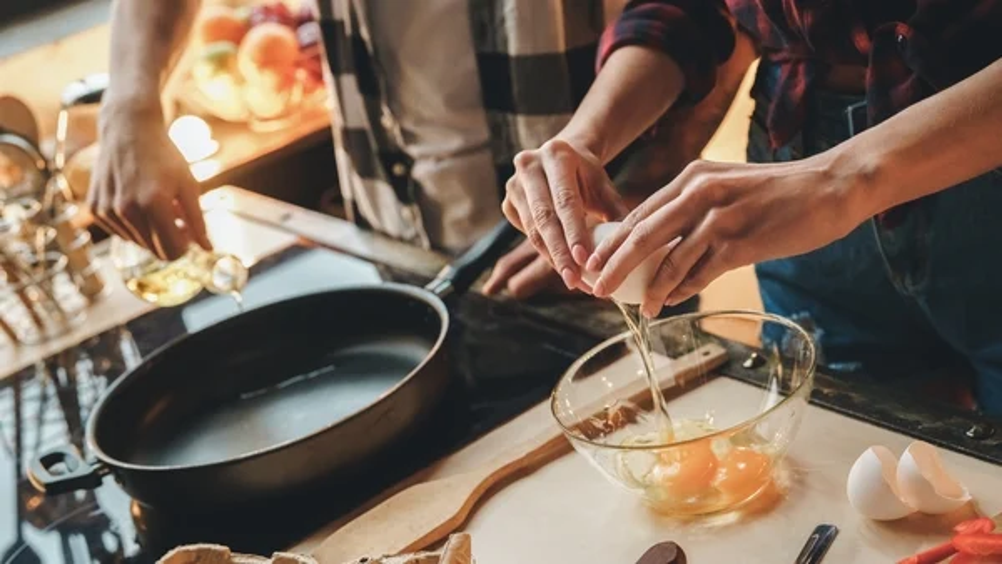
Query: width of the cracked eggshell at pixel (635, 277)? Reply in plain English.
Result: For the cracked eggshell at pixel (635, 277), the width is 0.05 metres.
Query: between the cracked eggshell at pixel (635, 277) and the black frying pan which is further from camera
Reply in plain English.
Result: Of the two, the cracked eggshell at pixel (635, 277) and the black frying pan, the farther is the black frying pan.
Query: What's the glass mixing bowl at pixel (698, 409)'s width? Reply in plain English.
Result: The glass mixing bowl at pixel (698, 409) is approximately 0.17 metres in width.
